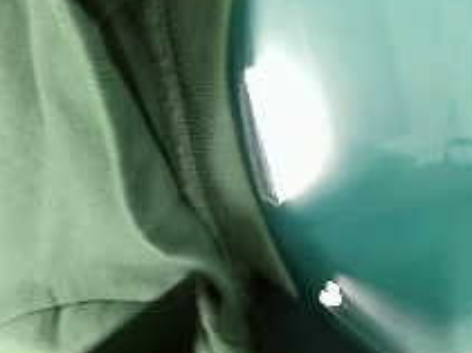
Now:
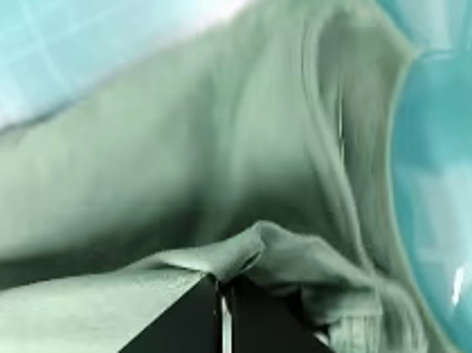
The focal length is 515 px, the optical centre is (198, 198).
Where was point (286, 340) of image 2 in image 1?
on the gripper
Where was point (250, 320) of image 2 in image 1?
on the gripper
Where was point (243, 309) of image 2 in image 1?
on the gripper
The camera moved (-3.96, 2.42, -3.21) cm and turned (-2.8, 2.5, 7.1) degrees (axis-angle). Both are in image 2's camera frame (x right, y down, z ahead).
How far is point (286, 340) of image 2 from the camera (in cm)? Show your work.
Same point in image 1: it moves with the camera, so can't triangulate
Estimated depth ≈ 13.2 cm
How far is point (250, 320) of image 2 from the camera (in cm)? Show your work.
Same point in image 1: it moves with the camera, so can't triangulate
Estimated depth ≈ 14.7 cm
